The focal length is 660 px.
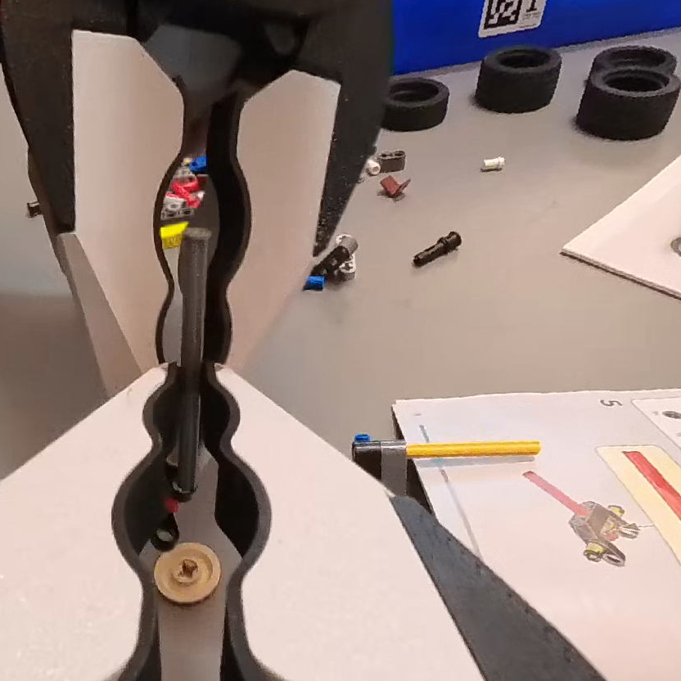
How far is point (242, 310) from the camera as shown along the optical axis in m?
0.162

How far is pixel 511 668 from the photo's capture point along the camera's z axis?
72mm

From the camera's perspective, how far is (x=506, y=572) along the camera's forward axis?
0.177 meters

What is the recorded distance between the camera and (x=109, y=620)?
0.068 metres

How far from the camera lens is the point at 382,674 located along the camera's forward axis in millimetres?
68

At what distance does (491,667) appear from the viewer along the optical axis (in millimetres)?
72

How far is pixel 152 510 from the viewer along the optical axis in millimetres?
100

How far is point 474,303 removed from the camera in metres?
0.301
